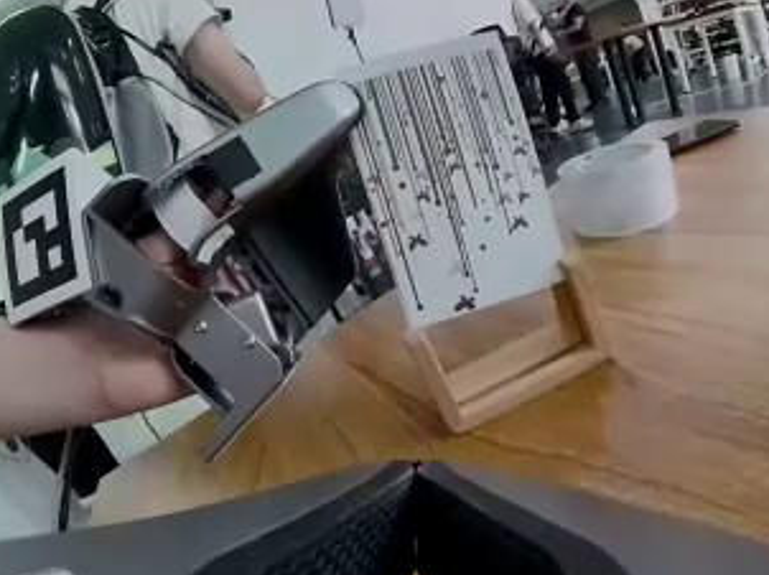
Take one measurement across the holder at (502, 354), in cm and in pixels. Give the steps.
Physical size ≈ 10.0 cm
Edges: (426, 386), (596, 306)
Size in pixels = √((596 - 426)² + (386 - 306)²) = 188 px
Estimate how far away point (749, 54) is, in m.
2.789
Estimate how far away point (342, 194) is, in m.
0.204
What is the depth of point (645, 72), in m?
3.676
